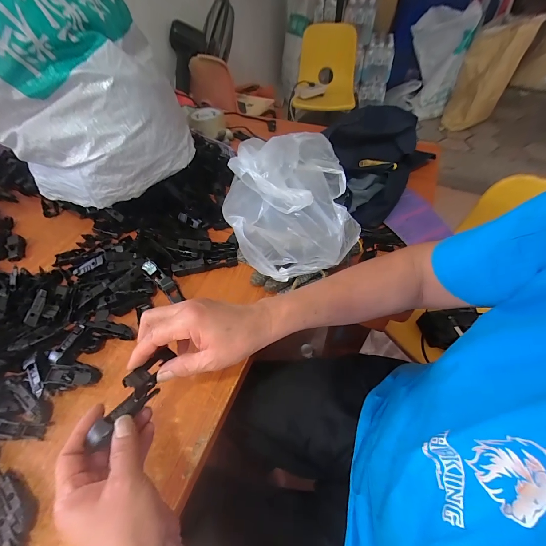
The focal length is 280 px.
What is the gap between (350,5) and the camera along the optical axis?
212.5 cm

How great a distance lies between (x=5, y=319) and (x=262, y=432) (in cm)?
42.1

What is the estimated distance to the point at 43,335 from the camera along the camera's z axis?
39.7cm

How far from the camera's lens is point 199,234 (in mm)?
519

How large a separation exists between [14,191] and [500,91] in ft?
9.41

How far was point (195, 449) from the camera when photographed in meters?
0.33

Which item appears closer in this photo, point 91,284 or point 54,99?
point 54,99

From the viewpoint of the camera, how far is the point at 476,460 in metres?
0.23

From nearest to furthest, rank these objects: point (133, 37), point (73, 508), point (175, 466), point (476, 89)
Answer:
point (73, 508) < point (175, 466) < point (133, 37) < point (476, 89)

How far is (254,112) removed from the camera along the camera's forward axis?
162.8cm

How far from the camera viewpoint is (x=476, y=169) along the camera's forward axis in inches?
71.56

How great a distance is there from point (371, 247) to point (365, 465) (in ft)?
1.08

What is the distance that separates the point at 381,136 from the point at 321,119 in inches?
47.38

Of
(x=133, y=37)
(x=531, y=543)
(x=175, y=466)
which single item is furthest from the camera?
(x=133, y=37)

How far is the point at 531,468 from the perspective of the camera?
0.20 m

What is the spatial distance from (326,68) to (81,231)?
2.14 m

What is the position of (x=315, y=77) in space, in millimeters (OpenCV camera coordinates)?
(307, -1407, 2043)

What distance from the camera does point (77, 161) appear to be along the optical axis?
416mm

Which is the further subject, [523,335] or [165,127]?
[165,127]

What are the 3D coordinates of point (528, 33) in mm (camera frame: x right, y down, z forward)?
(1621, -1516, 1806)

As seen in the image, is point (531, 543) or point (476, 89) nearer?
point (531, 543)

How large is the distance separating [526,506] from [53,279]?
0.62 meters

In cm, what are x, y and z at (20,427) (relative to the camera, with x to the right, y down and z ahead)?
(-30.0, 18.3, 33.7)
